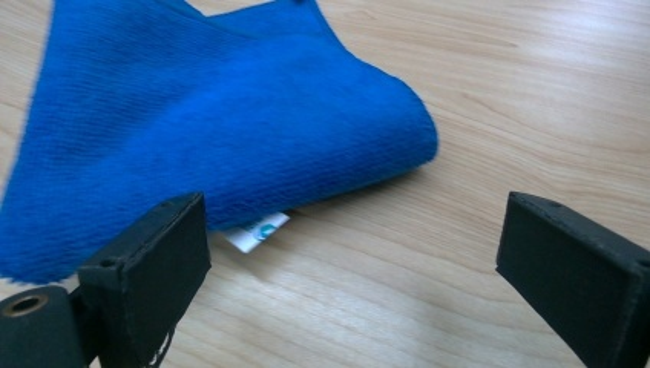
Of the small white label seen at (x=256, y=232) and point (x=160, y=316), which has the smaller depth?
Point (x=160, y=316).
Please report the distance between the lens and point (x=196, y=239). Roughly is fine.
82 mm.
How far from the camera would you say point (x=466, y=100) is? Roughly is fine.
182 mm.
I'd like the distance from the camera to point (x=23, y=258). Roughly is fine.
104 mm.
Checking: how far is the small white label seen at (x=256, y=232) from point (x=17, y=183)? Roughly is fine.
82 mm.
